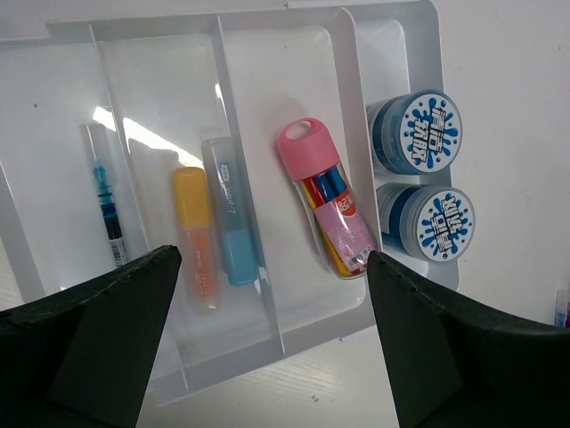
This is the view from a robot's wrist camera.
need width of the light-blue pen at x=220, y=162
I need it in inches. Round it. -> 1 in.
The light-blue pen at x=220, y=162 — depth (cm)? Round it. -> 27 cm.
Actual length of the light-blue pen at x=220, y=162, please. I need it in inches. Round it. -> 5 in.
